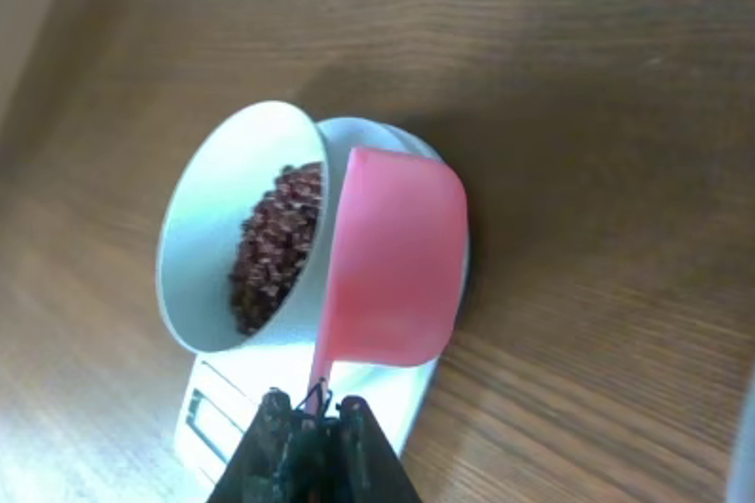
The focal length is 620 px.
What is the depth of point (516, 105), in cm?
30.0
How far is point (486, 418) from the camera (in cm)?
26.0
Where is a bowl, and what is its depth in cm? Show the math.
Pixel: (266, 137)
Edge pixels: (232, 349), (261, 104)
Size in pixels = sqrt((261 - 232)^2 + (349 - 104)^2) = 247 px
True size ≈ 11.7 cm
Depth = focal length * true size / size in pixels = 620 * 11.7 / 247 = 29.4 cm
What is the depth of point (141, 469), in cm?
42.0
